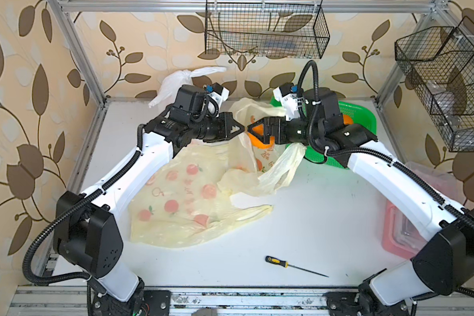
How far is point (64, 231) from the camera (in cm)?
45.3
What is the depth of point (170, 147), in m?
0.574
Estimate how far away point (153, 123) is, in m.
0.600
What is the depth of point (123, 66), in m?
1.138
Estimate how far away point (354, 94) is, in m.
1.249
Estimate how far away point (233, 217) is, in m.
0.896
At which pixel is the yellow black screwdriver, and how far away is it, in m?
(269, 259), 0.820 m
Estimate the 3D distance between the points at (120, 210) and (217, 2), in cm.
71.0
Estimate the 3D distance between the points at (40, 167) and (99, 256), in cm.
58.8
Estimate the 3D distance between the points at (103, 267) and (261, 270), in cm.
49.2
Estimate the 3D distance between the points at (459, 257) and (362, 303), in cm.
33.5
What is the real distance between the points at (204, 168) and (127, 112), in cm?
43.8
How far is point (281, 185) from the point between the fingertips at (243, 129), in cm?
18.0
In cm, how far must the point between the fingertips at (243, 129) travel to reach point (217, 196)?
28.5
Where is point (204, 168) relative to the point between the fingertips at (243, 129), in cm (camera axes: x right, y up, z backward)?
-11.9, -13.6, -22.2
